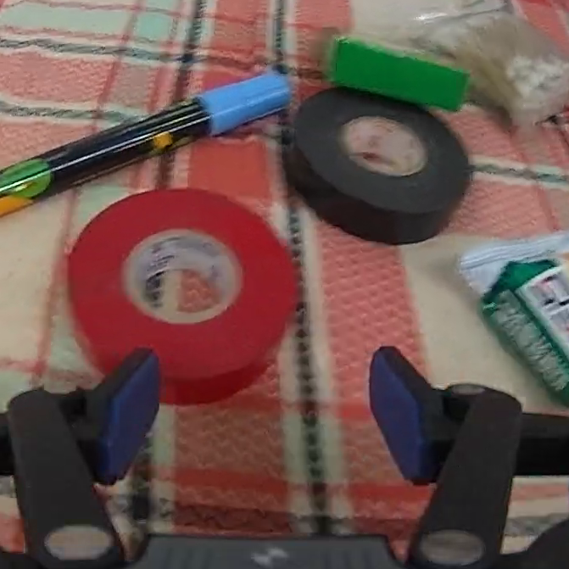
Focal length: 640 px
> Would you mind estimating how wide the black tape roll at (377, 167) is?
7.3 cm
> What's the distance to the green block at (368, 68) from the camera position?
26.5 cm
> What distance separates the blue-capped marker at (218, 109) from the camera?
26.0 cm
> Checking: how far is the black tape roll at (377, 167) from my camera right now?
25.2 cm
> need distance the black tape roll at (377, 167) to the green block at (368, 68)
4.5 cm
